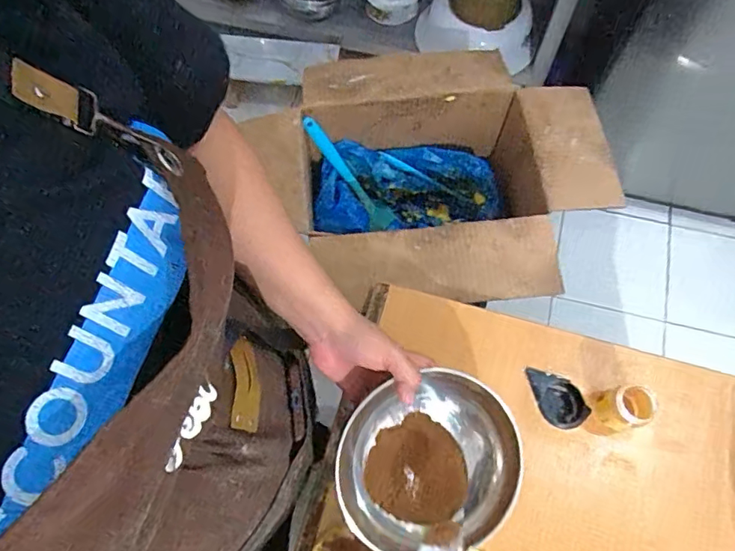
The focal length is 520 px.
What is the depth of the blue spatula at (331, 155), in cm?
85.4
